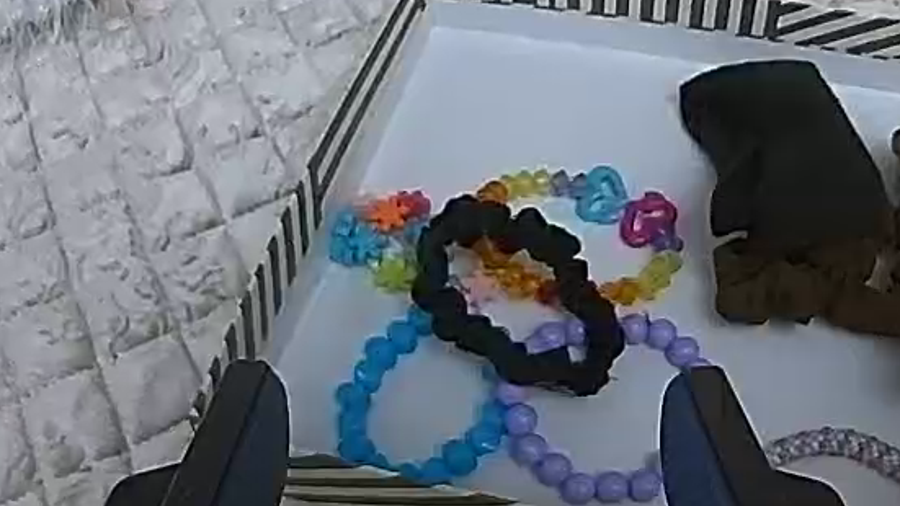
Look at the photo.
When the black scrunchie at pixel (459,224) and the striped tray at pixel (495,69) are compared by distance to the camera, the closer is the black scrunchie.
